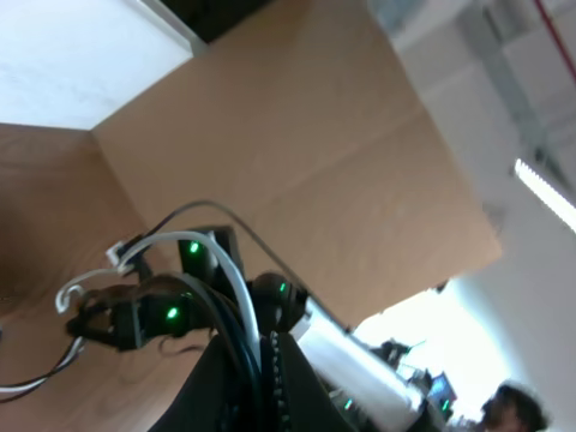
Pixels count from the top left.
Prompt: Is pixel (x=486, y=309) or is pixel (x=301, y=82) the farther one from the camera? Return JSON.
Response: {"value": "pixel (x=486, y=309)"}

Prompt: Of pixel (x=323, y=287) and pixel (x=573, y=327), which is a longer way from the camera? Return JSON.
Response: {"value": "pixel (x=573, y=327)"}

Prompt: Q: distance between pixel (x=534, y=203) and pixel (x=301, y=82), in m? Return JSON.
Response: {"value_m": 3.23}

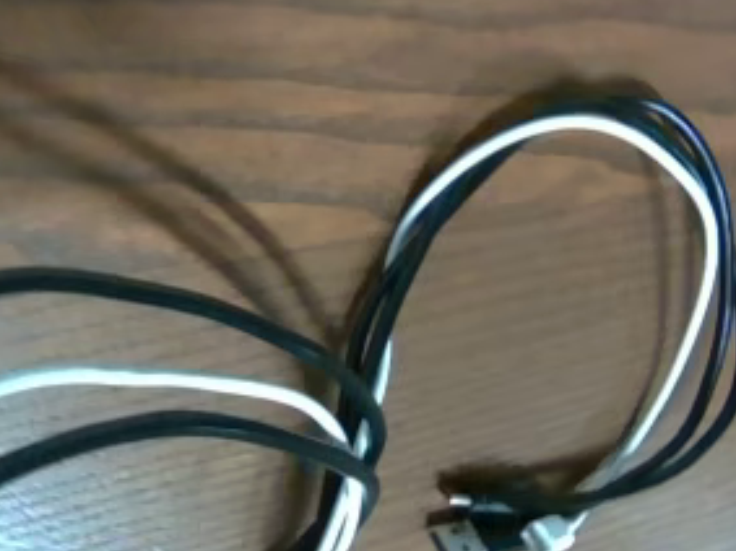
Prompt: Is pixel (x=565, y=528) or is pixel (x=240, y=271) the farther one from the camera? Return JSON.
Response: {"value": "pixel (x=565, y=528)"}

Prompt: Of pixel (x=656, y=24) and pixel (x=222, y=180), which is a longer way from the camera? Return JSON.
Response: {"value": "pixel (x=656, y=24)"}

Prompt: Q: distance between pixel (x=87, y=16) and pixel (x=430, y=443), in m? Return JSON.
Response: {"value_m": 0.15}

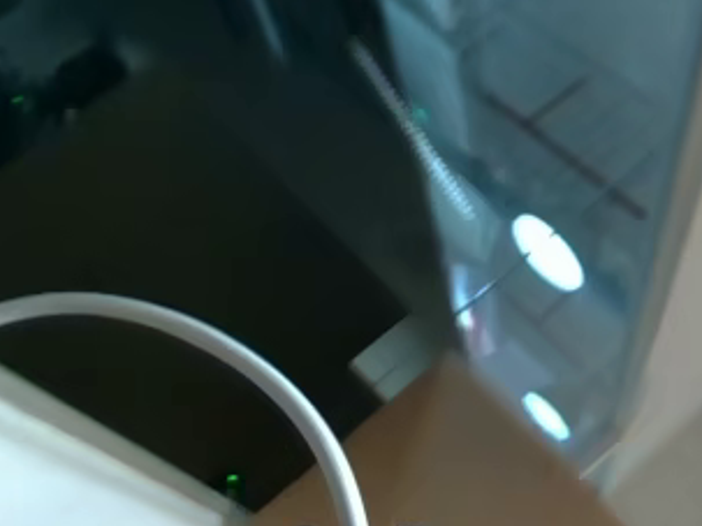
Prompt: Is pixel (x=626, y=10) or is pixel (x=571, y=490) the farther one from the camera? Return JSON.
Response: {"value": "pixel (x=626, y=10)"}

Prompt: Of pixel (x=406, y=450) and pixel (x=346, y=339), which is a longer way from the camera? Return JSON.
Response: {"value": "pixel (x=346, y=339)"}

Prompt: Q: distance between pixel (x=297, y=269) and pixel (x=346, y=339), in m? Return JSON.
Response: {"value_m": 0.15}

